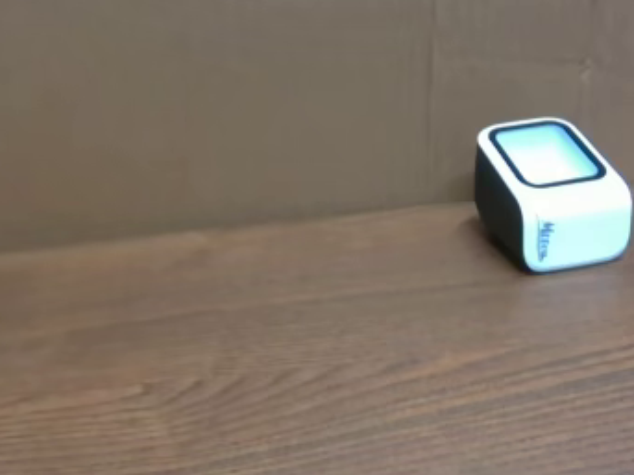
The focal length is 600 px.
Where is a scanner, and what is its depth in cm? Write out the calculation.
Location: (555, 194)
Opposite edges: (474, 195), (631, 195)
Size in the image = 631 - 474 = 157 px
Real size ≈ 12.3 cm
Distance from the camera = focal length × real size / size in the image = 600 × 12.3 / 157 = 47.0 cm
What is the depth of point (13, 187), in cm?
62.1
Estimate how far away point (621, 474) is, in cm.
30.3
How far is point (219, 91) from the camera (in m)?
0.572
